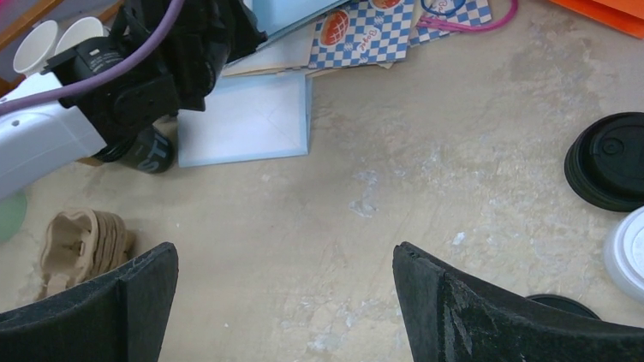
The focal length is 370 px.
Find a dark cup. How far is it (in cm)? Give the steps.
Location: (148, 152)
Edges: (139, 170), (164, 136)
Size in the image = sqrt((164 - 139)^2 + (170 - 136)^2) = 42 px
Physical size ≈ 6.2 cm
Depth = focal length * physical size / size in the image = 370 * 6.2 / 42 = 54.6 cm
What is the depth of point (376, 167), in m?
0.451
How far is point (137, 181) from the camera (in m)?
0.598
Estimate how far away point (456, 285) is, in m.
0.097
